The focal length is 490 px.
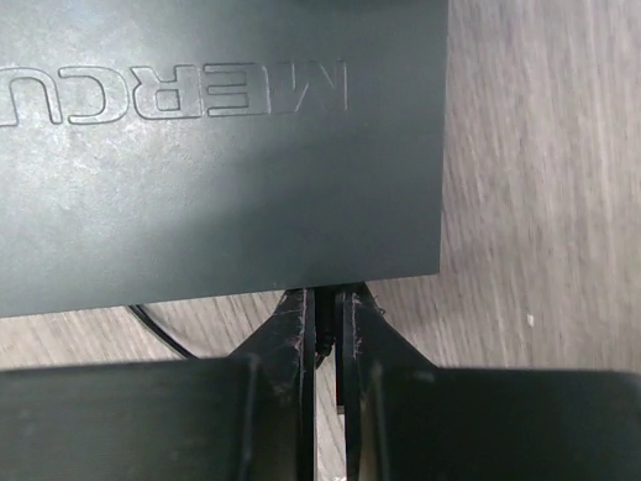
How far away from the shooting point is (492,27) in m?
0.136

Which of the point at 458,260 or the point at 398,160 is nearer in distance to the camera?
the point at 398,160

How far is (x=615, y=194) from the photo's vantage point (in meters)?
0.160

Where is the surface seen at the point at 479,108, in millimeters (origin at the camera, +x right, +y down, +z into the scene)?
(48, -40, 144)

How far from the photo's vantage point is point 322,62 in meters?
0.111

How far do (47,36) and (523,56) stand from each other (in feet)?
0.408

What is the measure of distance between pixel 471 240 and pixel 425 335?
1.45 inches

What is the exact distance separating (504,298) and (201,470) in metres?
0.150

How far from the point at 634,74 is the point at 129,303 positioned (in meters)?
0.164

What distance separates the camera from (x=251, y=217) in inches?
4.67

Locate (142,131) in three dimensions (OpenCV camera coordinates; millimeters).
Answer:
(-40, -25, 110)

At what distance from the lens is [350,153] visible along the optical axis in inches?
4.60

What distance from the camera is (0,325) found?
5.68 inches

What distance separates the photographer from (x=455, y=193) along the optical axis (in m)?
0.152

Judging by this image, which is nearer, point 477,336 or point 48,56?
point 48,56

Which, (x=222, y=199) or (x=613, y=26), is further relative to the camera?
(x=613, y=26)

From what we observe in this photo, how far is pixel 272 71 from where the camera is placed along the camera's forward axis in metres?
0.110
